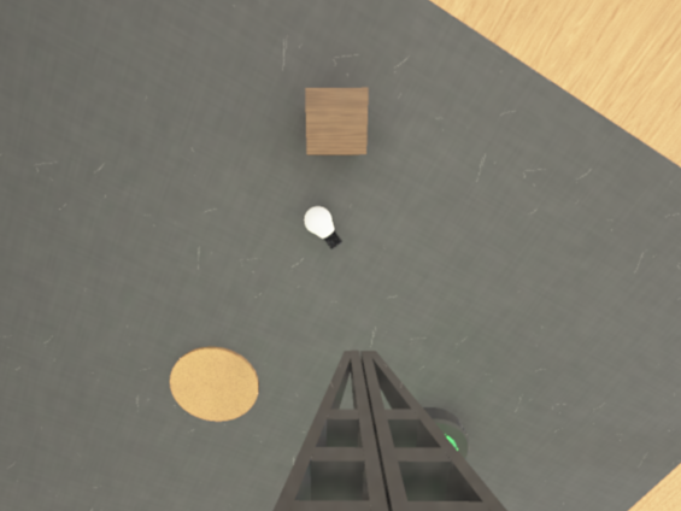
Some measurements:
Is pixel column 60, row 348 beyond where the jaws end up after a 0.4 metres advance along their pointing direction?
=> nope
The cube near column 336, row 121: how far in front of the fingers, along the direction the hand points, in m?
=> 0.168 metres forward.
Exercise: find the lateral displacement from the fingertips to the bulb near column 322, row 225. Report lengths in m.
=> My estimate is 0.014 metres left.
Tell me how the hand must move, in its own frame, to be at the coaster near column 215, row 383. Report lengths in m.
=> The move is 0.135 metres left, 0.189 metres down and 0.197 metres forward.
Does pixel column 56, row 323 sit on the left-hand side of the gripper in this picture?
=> yep
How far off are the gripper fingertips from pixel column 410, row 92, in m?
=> 0.247 metres.
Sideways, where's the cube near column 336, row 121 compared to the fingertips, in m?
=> For the cube near column 336, row 121: 0.003 metres left.
